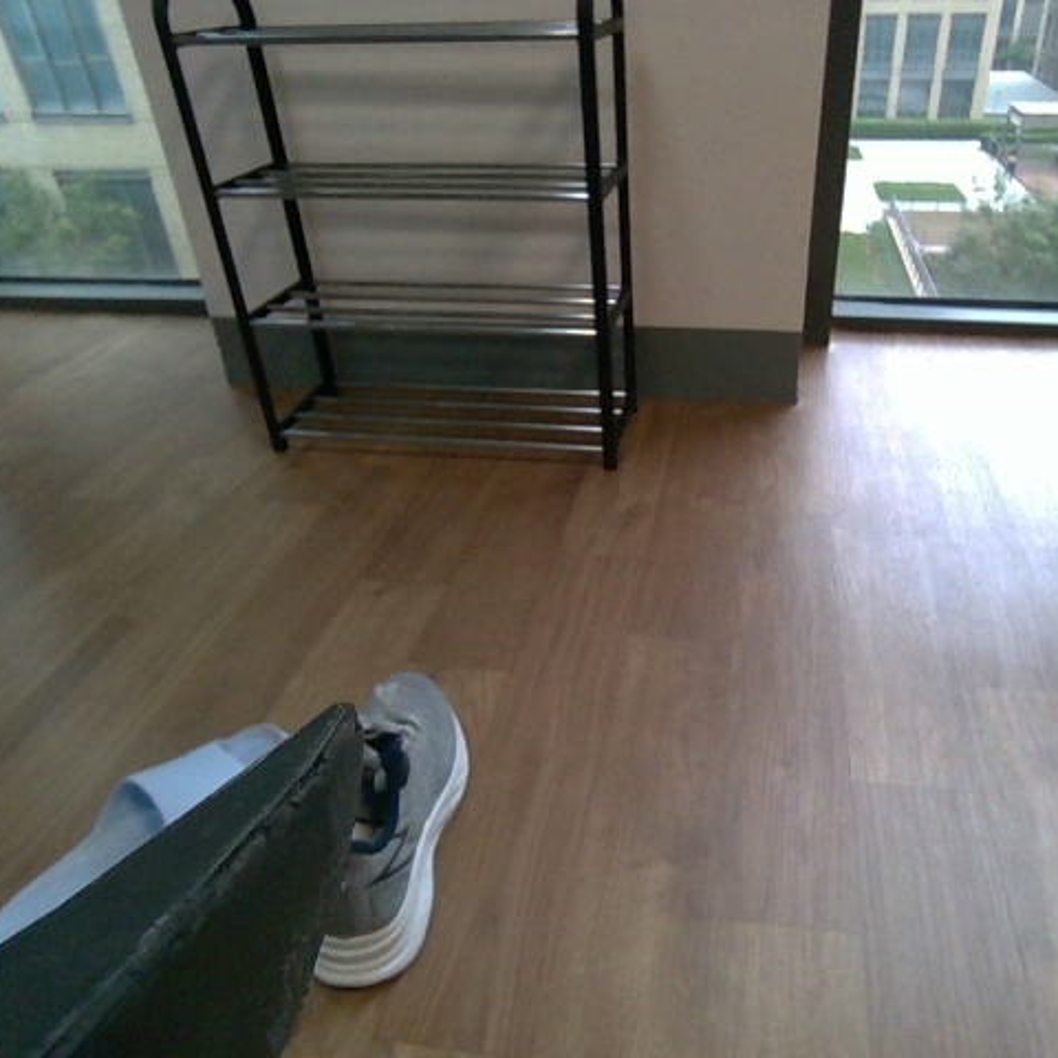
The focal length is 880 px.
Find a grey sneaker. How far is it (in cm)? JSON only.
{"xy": [358, 948], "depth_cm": 59.0}
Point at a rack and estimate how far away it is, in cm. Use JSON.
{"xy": [333, 417], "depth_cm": 139.4}
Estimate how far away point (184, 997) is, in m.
0.067
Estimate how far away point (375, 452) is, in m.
1.290
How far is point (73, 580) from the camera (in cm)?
100.6
